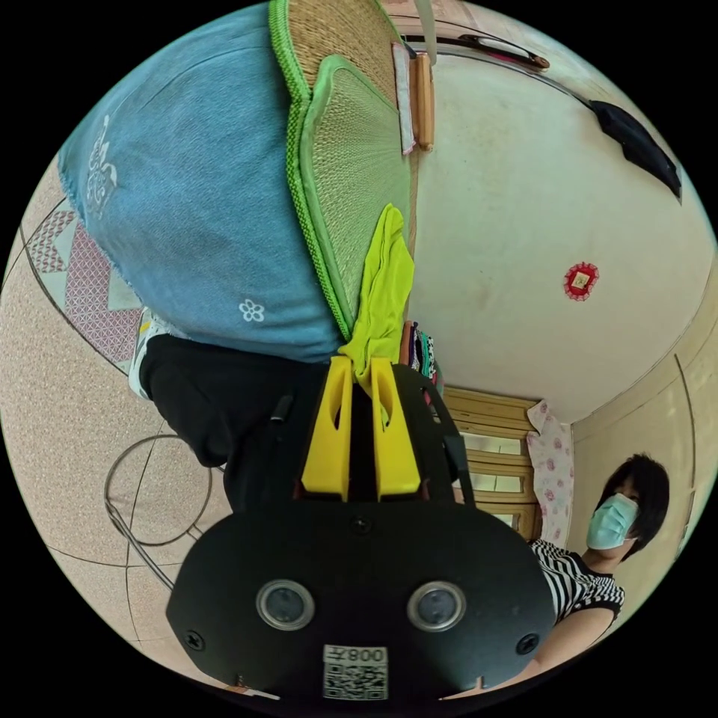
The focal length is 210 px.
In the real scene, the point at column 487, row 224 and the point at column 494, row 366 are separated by 7.6 feet, point to point.
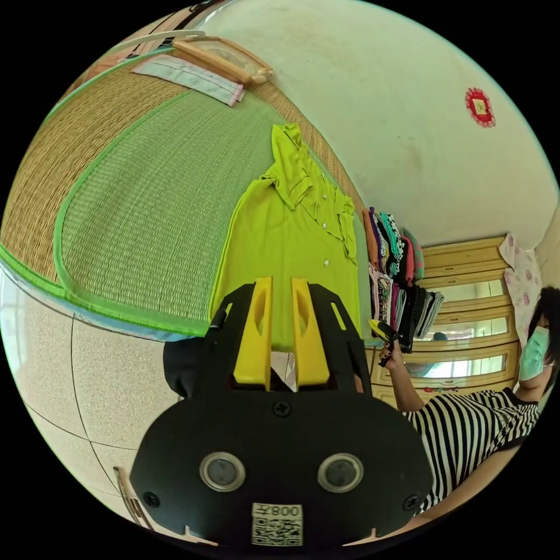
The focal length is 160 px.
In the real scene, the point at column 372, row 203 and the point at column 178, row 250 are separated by 8.5 feet, point to point.
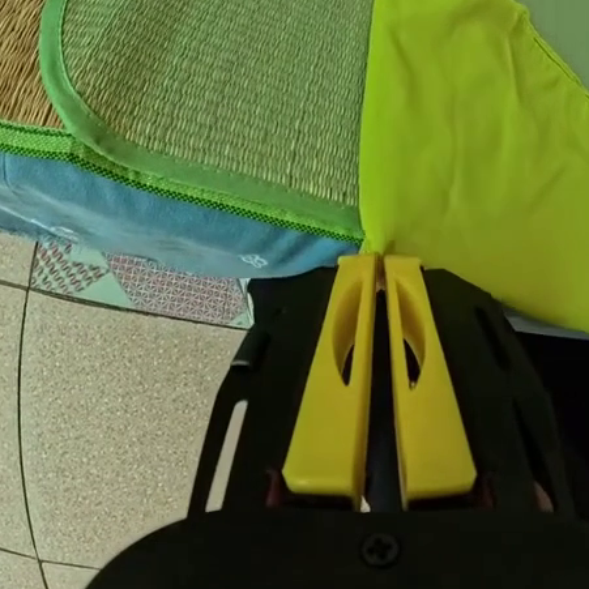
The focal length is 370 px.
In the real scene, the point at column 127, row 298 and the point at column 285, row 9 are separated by 3.9 feet, point to point.
